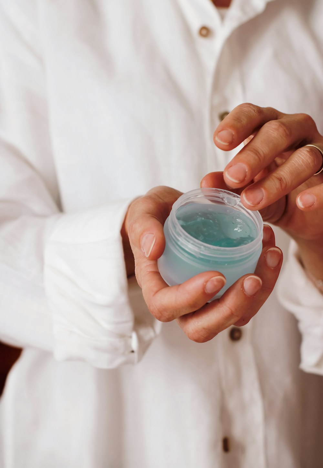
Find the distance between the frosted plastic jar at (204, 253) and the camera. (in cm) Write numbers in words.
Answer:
Thirty-seven centimetres.
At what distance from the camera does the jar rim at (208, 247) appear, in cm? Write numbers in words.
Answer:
Thirty-six centimetres.
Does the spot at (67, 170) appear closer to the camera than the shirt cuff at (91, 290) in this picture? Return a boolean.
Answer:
False
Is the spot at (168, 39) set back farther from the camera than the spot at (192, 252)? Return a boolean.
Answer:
True
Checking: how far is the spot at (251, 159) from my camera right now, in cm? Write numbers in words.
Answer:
Thirty-seven centimetres.
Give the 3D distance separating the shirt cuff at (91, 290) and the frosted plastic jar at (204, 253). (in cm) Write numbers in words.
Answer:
Thirteen centimetres.
